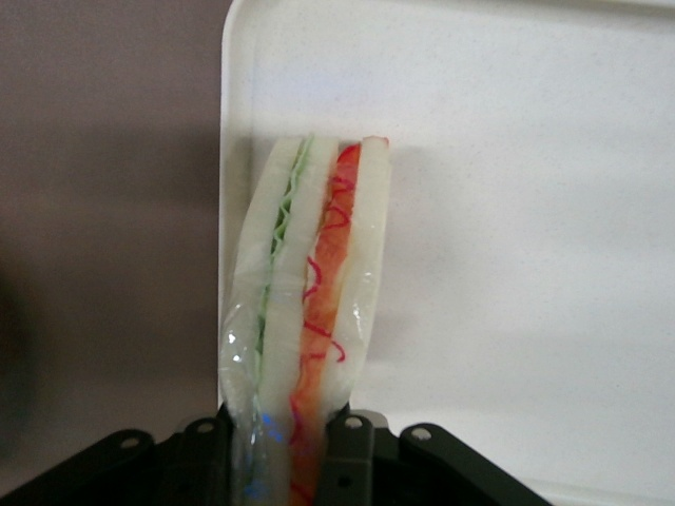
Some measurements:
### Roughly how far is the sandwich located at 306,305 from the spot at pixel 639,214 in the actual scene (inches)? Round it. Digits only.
6

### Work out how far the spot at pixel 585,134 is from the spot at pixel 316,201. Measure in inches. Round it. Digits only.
5

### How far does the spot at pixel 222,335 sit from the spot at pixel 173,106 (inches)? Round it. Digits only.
5

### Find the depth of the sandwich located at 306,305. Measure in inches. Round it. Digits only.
5

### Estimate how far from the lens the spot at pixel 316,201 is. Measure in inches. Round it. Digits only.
6

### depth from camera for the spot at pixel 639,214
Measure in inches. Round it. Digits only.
7

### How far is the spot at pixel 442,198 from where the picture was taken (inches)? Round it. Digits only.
8

